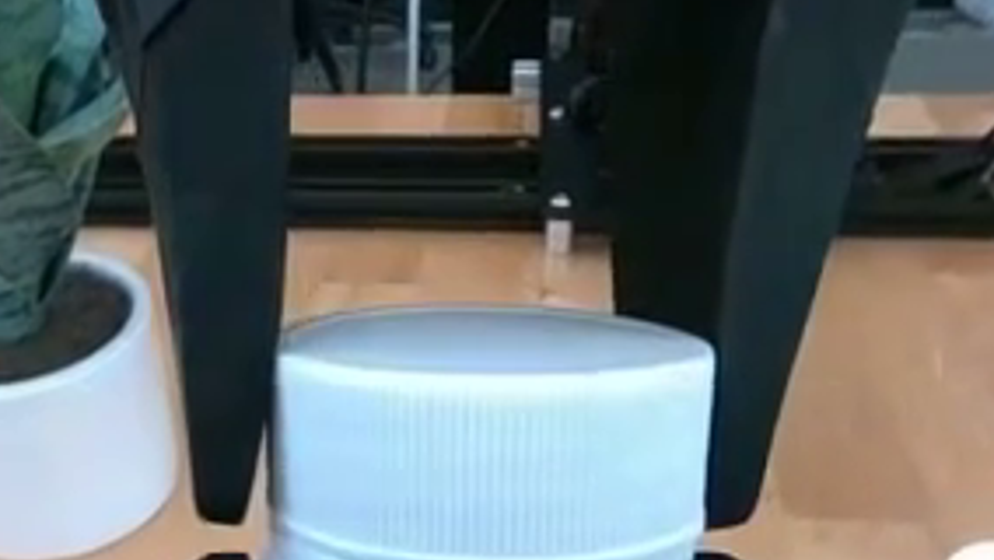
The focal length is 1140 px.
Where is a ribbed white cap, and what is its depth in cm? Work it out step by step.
Location: (488, 456)
Edge pixels: (274, 432), (705, 447)
Size in pixels = √((705 − 274)² + (447 − 432)²) = 431 px
Physical size ≈ 3.3 cm
Distance = focal length × physical size / size in pixels = 1140 × 3.3 / 431 = 8.7 cm
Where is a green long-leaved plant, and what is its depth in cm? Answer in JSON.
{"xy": [1, 295], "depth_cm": 36.3}
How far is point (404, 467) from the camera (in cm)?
8.2
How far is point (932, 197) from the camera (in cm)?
52.3
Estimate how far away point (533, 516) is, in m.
0.081
